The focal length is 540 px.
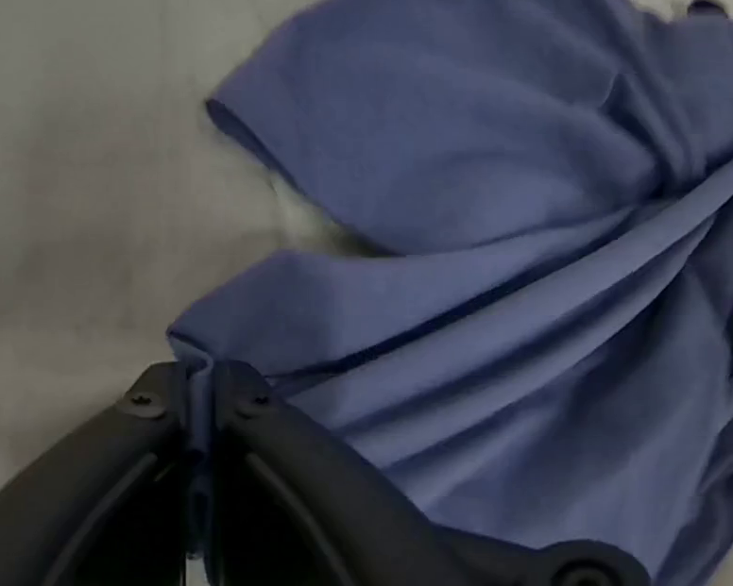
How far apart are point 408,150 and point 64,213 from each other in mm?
123

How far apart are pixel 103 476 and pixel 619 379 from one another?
0.20 meters

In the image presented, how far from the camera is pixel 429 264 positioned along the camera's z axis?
0.592 ft

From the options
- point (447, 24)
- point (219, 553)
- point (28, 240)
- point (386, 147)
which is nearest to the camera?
point (219, 553)

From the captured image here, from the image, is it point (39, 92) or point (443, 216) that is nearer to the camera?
point (39, 92)

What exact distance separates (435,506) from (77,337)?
0.403 ft

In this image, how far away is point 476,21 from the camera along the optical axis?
0.756 ft

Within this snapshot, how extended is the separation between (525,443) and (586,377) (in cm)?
3.9

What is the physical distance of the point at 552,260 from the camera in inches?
8.24

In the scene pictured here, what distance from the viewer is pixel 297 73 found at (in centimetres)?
18.0

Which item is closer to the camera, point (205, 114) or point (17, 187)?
point (17, 187)

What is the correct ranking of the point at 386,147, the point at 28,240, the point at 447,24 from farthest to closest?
1. the point at 447,24
2. the point at 386,147
3. the point at 28,240

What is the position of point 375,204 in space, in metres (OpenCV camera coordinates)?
(0.003, -0.030, 0.186)

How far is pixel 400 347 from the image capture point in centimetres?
17.5

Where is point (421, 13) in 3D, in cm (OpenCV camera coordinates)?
(3.0, -11.8, 21.5)

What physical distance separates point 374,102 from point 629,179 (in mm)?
137

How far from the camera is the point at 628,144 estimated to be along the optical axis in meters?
0.25

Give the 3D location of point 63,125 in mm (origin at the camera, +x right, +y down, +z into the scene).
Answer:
(-92, -49, 140)

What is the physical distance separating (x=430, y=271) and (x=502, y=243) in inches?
1.41

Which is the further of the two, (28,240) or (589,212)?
(589,212)

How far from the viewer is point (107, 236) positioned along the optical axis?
0.14 m

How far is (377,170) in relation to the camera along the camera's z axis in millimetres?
189

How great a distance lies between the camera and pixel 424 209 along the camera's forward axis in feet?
0.63
